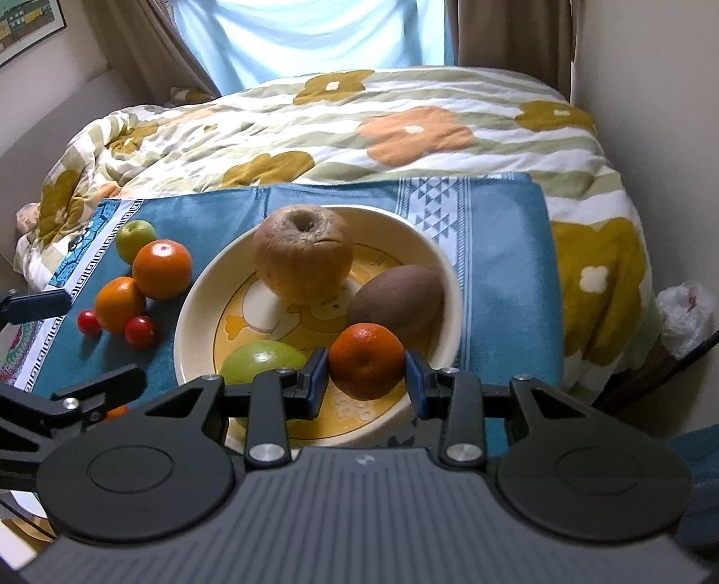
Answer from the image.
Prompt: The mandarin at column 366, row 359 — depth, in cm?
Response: 12.8 centimeters

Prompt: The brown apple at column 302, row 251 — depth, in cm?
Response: 20.4 centimeters

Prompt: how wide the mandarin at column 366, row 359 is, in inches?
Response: 1.2 inches

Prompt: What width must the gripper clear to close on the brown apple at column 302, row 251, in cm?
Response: 6.5 centimeters

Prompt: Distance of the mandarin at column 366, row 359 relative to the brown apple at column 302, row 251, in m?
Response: 0.098 meters

